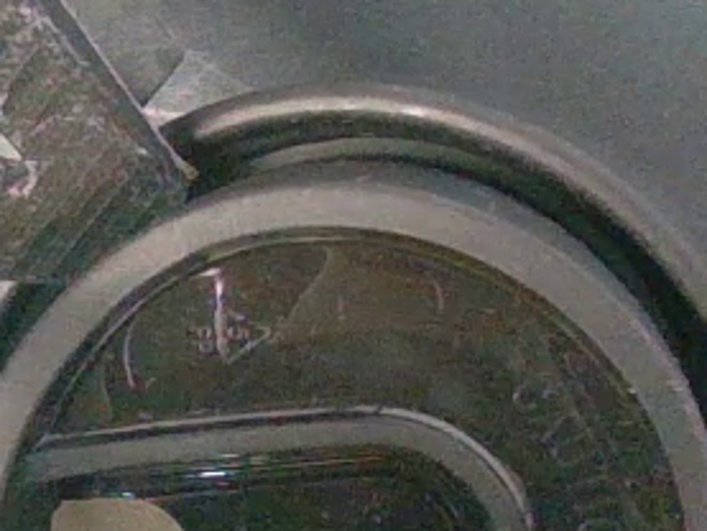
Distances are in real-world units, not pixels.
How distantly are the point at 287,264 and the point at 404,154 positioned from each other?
1.8 centimetres

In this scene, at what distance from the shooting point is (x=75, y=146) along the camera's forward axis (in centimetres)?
8.3

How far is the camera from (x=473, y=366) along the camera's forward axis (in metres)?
0.086

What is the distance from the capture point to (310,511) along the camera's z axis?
8.8 centimetres

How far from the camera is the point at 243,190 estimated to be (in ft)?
0.273

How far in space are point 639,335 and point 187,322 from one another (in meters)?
0.038

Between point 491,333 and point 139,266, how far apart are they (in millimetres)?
30

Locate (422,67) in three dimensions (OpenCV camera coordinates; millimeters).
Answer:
(13, -37, 189)

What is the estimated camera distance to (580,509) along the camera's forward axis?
87mm

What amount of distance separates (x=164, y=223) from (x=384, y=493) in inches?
1.20

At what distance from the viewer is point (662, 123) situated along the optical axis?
0.190 metres

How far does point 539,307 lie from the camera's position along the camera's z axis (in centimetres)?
8.4

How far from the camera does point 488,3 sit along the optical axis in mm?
189

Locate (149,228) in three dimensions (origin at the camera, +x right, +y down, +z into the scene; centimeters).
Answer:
(-1.7, -0.3, 8.4)

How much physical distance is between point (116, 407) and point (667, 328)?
0.170ft

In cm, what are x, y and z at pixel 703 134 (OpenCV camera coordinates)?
(6.5, -2.5, 19.0)

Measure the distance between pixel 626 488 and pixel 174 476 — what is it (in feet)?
0.127

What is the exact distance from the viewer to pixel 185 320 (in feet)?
0.283
